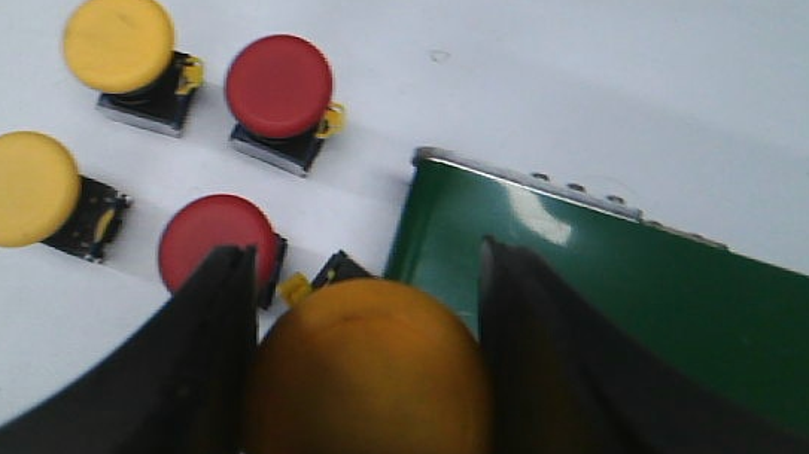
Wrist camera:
Query: How far is the red button located at (280, 78) from the yellow button located at (18, 186)? I need it in inches. Roughly is fine.
Result: 4 inches
